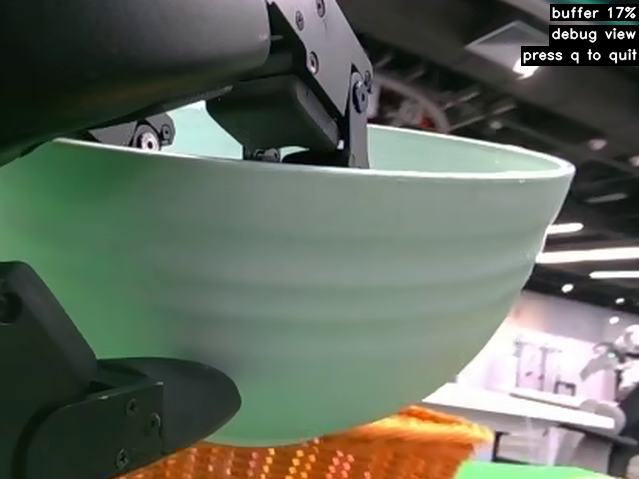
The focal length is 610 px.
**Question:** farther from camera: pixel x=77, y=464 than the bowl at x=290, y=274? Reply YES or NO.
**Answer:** NO.

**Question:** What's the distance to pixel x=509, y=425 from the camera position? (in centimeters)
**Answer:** 123

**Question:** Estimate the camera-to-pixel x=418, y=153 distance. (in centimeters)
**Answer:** 23

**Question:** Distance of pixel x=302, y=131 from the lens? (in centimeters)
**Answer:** 11

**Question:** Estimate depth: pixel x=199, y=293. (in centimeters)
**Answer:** 10

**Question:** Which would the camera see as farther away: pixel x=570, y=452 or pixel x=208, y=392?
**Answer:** pixel x=570, y=452

